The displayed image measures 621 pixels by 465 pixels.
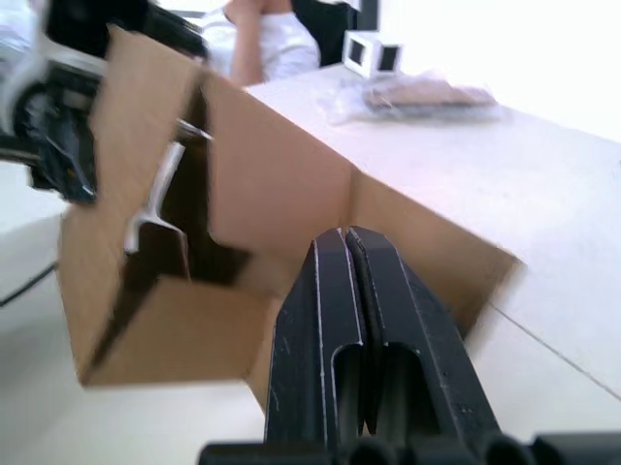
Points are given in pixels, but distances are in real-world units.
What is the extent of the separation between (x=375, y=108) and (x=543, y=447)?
0.59m

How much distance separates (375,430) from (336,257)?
3.2 cm

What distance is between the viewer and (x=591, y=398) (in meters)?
0.25

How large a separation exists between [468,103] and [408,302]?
0.63m

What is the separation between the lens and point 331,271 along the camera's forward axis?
0.232 feet

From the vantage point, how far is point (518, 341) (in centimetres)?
29.1

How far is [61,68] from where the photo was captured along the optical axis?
6.75 inches

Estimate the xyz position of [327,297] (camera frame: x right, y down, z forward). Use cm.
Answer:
(0.4, 1.2, 6.5)

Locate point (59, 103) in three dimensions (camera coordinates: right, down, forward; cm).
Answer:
(-11.3, -5.7, 17.3)

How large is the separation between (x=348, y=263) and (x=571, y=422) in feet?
0.86

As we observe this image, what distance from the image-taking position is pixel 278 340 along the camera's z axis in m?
0.06

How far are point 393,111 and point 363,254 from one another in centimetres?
56.4

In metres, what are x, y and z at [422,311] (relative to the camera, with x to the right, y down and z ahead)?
(0.020, 0.015, 0.065)

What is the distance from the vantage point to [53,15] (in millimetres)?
168

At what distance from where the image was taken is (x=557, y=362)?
0.28 meters

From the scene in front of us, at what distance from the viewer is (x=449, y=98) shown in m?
0.60

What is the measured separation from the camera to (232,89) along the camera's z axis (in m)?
0.09
